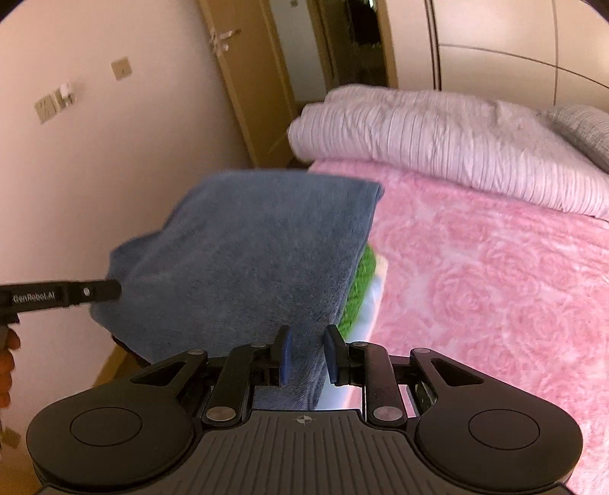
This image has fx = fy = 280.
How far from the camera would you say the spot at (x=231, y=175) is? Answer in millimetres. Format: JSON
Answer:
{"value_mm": 331}
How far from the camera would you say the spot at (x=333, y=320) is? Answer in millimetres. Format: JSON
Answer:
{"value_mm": 186}
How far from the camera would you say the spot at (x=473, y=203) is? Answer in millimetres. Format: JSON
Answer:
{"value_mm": 550}
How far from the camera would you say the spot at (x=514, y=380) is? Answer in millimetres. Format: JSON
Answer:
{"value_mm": 301}
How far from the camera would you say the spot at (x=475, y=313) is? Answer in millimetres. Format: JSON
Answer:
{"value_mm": 389}
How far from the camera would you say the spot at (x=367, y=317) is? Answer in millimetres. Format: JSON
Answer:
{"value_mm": 353}
